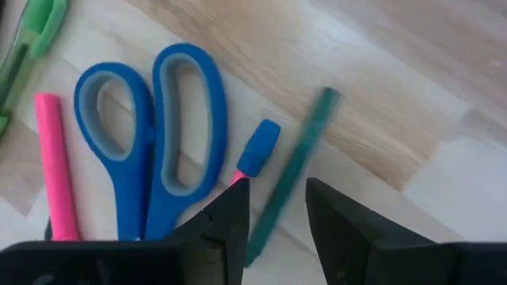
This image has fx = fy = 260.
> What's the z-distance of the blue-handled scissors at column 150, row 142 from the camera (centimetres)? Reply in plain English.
Relative to the camera, the blue-handled scissors at column 150, row 142 sits at a depth of 12.0 cm.
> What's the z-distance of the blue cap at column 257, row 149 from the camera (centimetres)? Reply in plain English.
Relative to the camera, the blue cap at column 257, row 149 sits at a depth of 11.0 cm.
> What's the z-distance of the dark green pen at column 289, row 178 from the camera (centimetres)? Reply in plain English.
Relative to the camera, the dark green pen at column 289, row 178 sits at a depth of 11.5 cm.
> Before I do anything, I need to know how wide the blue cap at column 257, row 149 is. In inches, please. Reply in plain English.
The blue cap at column 257, row 149 is roughly 0.4 in across.
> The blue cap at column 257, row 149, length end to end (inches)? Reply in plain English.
The estimate for the length of the blue cap at column 257, row 149 is 1.0 in.
